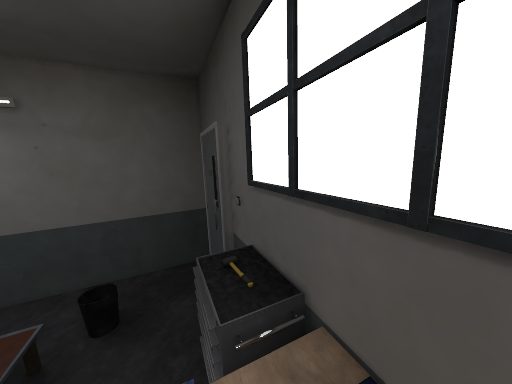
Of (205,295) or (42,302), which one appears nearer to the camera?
(205,295)

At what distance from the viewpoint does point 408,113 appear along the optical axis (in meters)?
0.512

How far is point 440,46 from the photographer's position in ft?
1.381

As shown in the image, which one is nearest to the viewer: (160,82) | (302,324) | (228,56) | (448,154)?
(448,154)

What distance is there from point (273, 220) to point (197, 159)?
2.242 meters

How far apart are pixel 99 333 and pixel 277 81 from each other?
8.932 feet

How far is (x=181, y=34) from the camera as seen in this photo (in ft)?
6.200

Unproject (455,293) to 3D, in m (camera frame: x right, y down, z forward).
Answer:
(0.485, 0.247, 0.472)

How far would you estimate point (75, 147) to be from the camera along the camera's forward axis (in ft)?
8.097

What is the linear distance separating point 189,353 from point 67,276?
2.152 meters

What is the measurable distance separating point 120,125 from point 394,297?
129.29 inches

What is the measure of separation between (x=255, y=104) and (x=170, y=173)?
2145 millimetres

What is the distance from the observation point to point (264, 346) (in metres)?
0.959

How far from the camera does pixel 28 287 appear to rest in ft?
8.049

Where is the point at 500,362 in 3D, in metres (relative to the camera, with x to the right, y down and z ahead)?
(0.524, 0.366, 0.416)

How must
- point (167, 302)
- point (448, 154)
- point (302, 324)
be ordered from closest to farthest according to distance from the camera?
point (448, 154), point (302, 324), point (167, 302)

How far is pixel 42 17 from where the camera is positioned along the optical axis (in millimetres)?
1609

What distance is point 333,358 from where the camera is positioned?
774 millimetres

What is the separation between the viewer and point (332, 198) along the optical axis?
0.747 meters

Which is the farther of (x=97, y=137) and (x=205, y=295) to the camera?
(x=97, y=137)

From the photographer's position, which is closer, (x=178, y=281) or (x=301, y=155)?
(x=301, y=155)

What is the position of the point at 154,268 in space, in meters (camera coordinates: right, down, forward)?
(-1.598, 1.205, 3.058)

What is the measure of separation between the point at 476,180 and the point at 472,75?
0.218m
